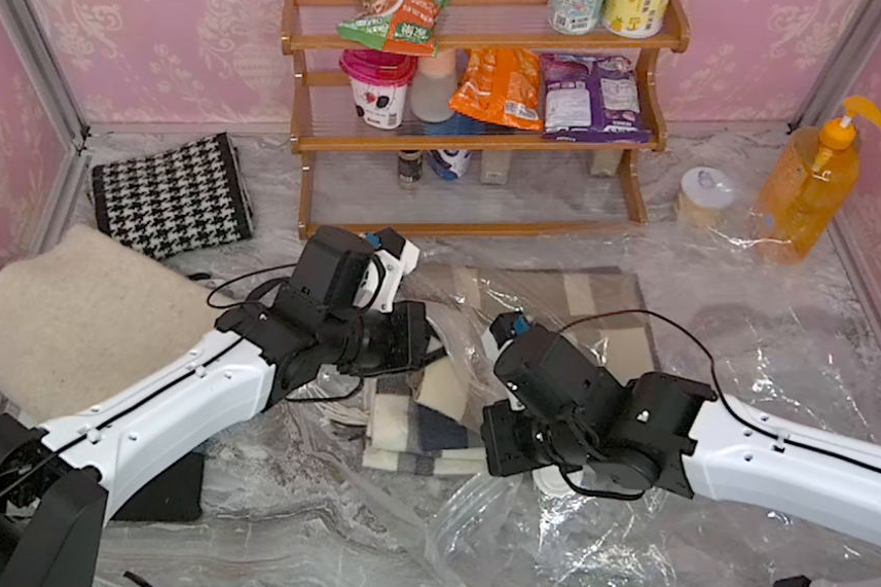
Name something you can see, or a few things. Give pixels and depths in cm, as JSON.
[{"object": "black white houndstooth scarf", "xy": [185, 198], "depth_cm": 108.6}, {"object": "small white bottle on shelf", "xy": [434, 79], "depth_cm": 98.0}, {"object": "red green snack packet", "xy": [394, 16], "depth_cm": 89.0}, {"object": "wooden three-tier shelf", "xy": [377, 71], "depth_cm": 95.2}, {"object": "orange snack bag", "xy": [499, 85], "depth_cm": 102.2}, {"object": "pink lid yogurt cup", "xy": [377, 79], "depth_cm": 94.1}]
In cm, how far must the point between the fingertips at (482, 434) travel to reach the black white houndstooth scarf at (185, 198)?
54.1
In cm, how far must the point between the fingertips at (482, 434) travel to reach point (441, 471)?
9.3
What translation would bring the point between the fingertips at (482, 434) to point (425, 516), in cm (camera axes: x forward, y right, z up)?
-9.1, -6.4, -5.0
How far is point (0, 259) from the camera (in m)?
1.042
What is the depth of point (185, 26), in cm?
111.6
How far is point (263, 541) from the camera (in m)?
0.839
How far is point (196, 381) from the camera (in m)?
0.550
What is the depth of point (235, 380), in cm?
57.0
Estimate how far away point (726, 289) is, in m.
1.048
